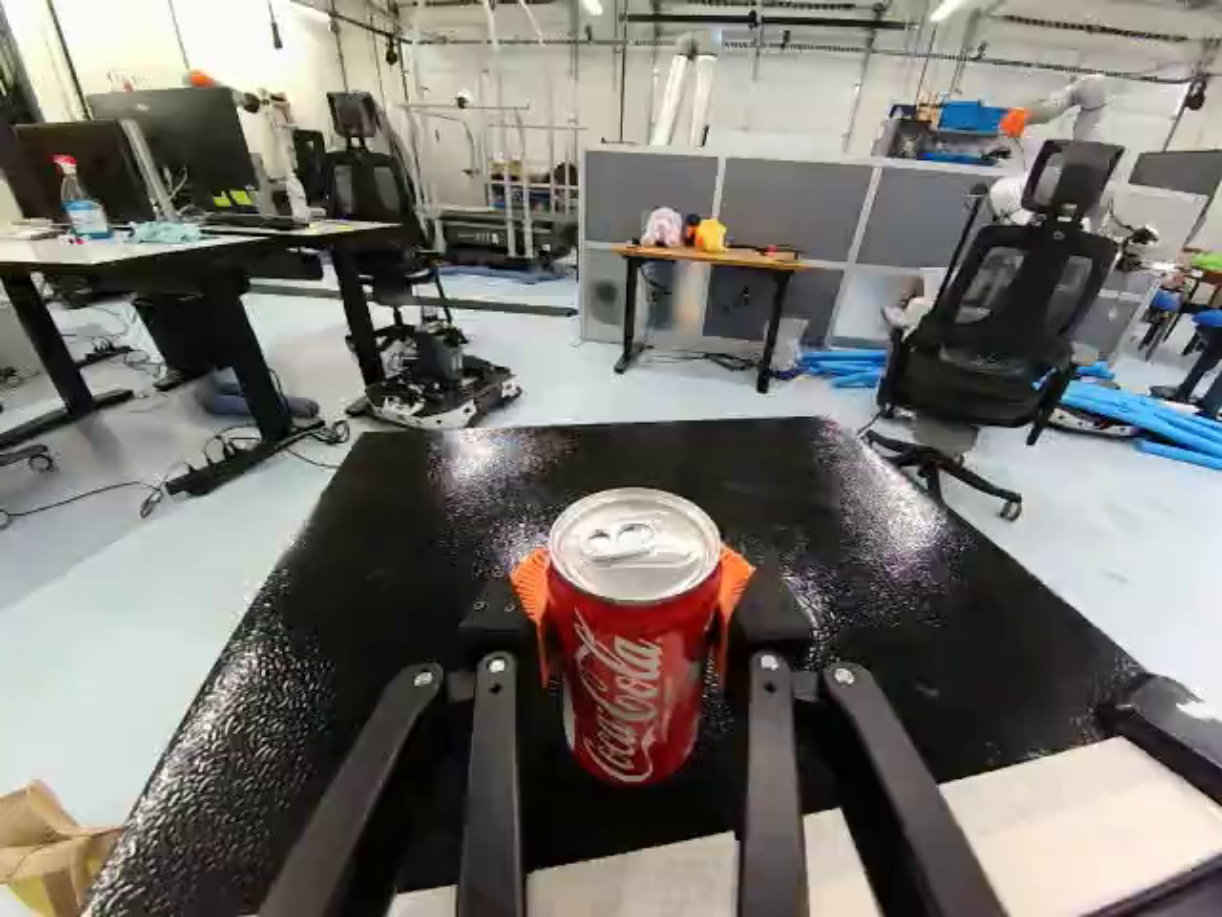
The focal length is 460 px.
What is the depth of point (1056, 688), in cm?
22.3
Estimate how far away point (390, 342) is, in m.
2.74
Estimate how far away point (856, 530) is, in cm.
32.5
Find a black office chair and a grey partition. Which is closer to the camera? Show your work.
Black office chair: at (995, 316), depth: about 140.6 cm
Grey partition: at (781, 191), depth: about 258.1 cm
Comparison: 140.6 < 258.1
Closer: black office chair
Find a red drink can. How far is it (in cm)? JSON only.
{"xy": [638, 669], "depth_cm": 13.8}
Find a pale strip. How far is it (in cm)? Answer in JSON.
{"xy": [1033, 833], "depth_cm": 16.9}
